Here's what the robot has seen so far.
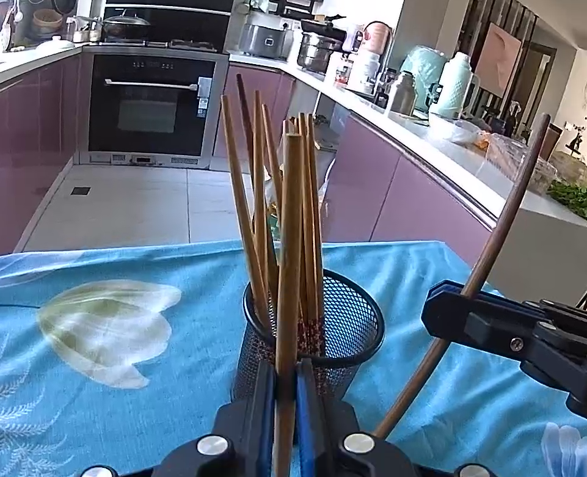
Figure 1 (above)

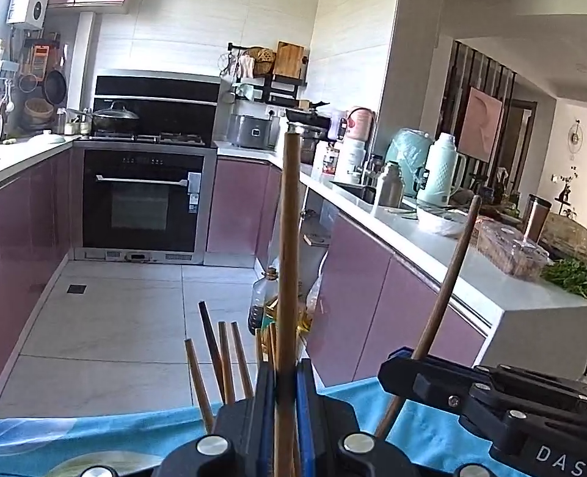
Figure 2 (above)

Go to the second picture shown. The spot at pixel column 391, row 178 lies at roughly 1.36 metres from the camera.
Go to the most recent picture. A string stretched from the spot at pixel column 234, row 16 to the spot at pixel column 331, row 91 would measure 1.01 metres.
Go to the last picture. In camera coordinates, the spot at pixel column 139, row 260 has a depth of 2.35 metres.
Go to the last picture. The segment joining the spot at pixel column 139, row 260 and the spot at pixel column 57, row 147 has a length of 0.96 metres.
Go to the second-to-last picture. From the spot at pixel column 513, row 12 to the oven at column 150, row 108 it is 3.61 metres.
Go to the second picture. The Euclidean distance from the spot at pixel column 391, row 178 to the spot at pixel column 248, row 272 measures 1.41 metres.
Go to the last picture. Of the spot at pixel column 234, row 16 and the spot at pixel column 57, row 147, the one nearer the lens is the spot at pixel column 57, row 147.
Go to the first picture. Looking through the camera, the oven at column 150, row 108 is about 2.14 metres away.
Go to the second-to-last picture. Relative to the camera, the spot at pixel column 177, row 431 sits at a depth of 0.23 metres.
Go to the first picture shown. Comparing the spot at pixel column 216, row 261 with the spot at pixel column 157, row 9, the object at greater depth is the spot at pixel column 157, row 9.
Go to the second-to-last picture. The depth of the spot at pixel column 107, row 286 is 0.33 metres.
